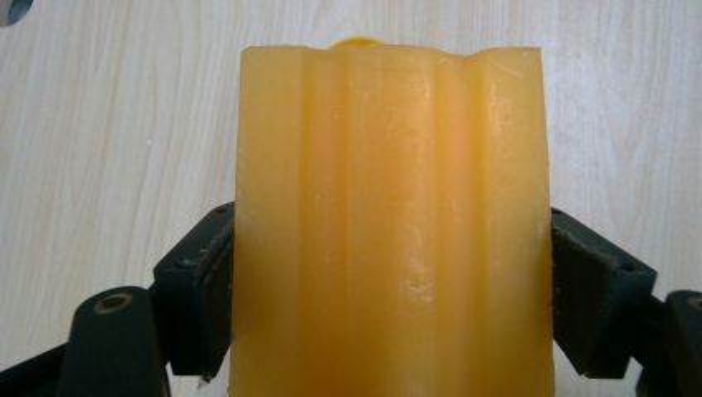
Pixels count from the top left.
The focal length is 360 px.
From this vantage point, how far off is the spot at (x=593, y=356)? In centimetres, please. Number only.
6.9
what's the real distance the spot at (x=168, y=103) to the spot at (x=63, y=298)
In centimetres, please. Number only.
15.5
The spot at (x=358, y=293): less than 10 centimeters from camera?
Yes
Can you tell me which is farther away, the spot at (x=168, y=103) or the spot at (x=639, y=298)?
spot at (x=168, y=103)
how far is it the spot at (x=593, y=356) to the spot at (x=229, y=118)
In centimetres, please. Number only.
23.3
